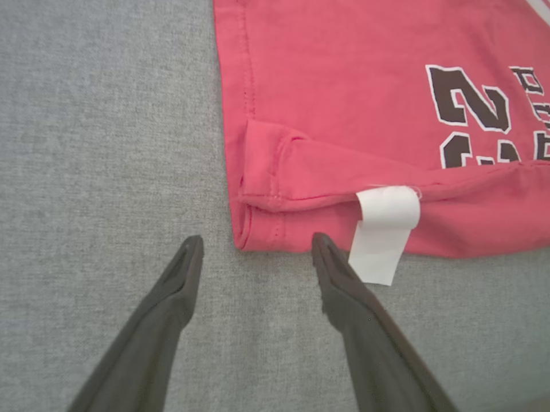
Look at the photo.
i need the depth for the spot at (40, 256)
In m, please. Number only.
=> 0.103
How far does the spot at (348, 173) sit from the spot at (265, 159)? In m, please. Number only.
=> 0.040
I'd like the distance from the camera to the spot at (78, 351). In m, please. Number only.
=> 0.104
